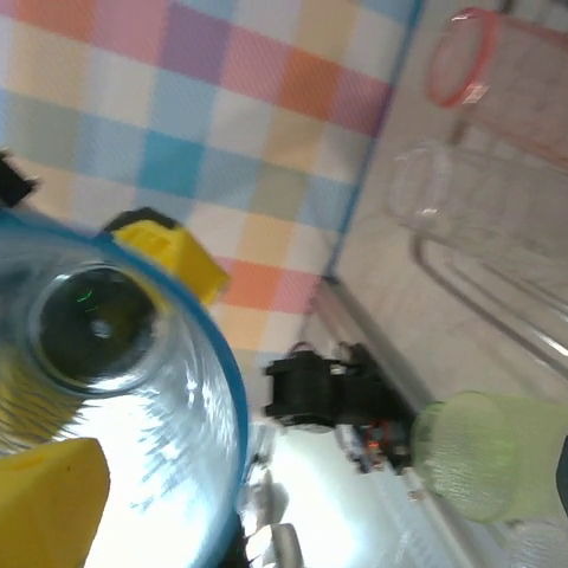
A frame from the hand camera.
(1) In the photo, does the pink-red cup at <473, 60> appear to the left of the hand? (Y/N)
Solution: N
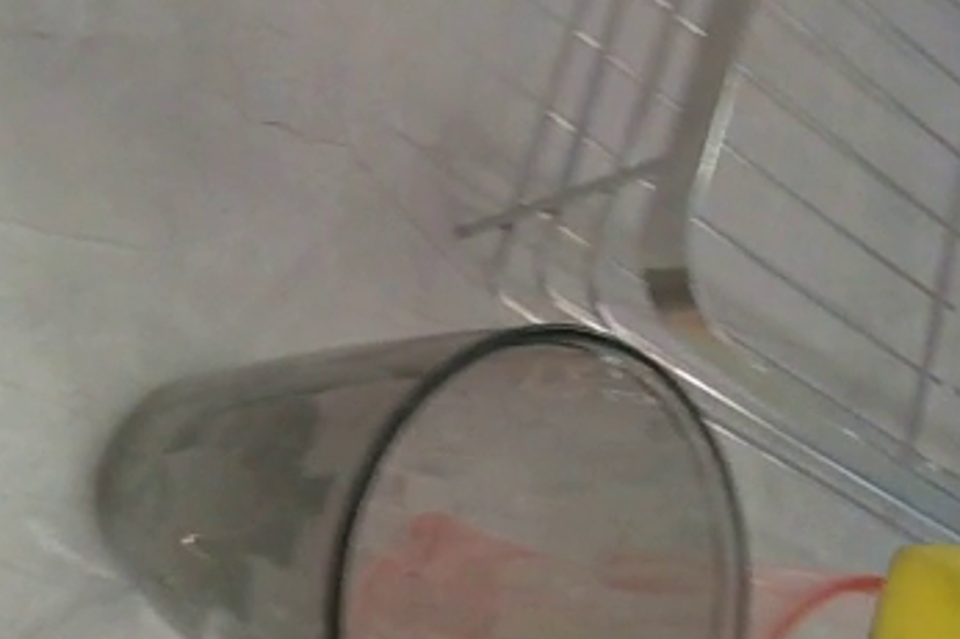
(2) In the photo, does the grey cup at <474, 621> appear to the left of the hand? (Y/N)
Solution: N
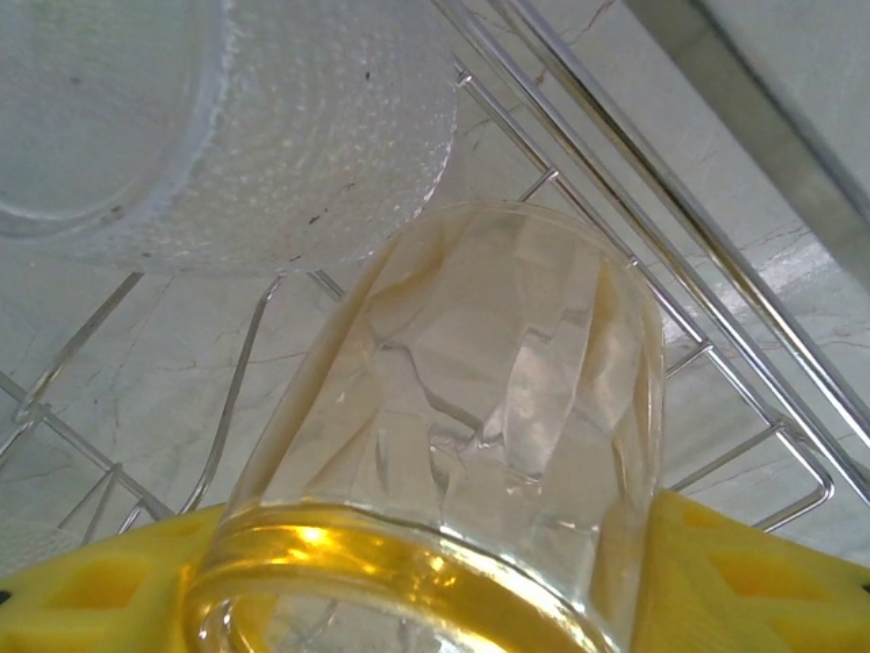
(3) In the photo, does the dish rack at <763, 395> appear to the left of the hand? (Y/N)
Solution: N
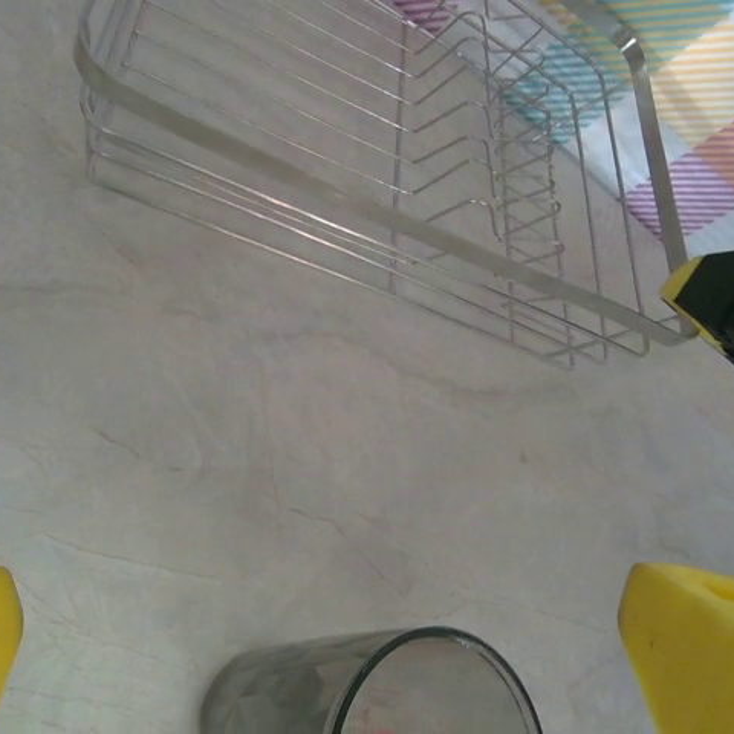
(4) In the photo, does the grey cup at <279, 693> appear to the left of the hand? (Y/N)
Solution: Y
